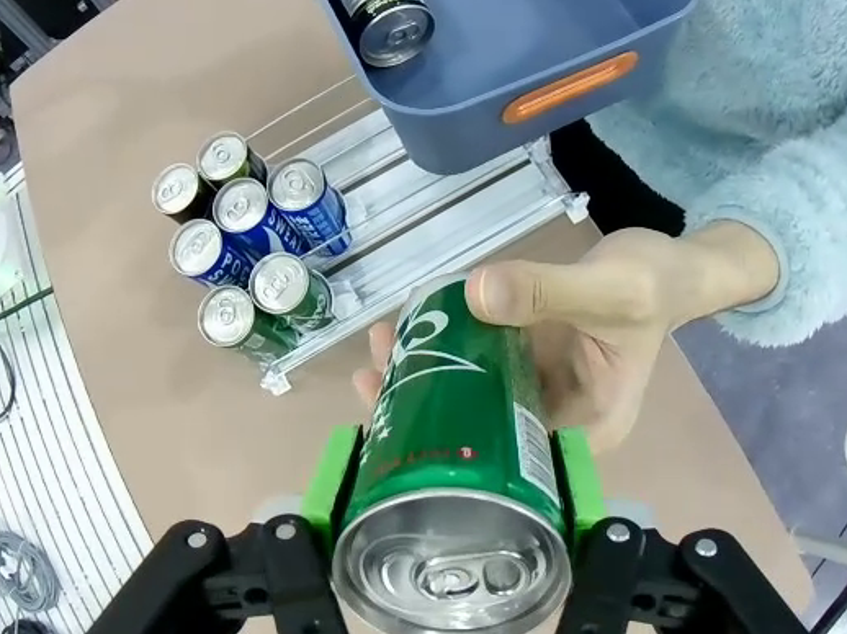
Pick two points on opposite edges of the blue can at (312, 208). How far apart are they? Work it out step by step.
Real size ≈ 4.7 cm
Opposite edges: (294, 226), (332, 190)
Apparent size = √((332 - 294)² + (226 - 190)²) = 52 px
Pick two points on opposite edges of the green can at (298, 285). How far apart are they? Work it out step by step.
Real size ≈ 4.4 cm
Opposite edges: (282, 315), (308, 268)
Apparent size = √((308 - 282)² + (315 - 268)²) = 54 px
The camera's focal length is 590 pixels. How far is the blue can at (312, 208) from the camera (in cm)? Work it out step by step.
Distance from the camera = focal length · real size / apparent size = 590 · 4.7 / 52 = 53.3 cm
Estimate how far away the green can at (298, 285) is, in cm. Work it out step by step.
Distance from the camera = focal length · real size / apparent size = 590 · 4.4 / 54 = 48.1 cm
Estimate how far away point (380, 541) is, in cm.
10.6
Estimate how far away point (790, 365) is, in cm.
145.9
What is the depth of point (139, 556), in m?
0.685
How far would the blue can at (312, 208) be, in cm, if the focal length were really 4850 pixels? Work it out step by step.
Distance from the camera = focal length · real size / apparent size = 4850 · 4.7 / 52 = 438.4 cm
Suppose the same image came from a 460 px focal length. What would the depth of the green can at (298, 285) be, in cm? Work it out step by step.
Distance from the camera = focal length · real size / apparent size = 460 · 4.4 / 54 = 37.5 cm
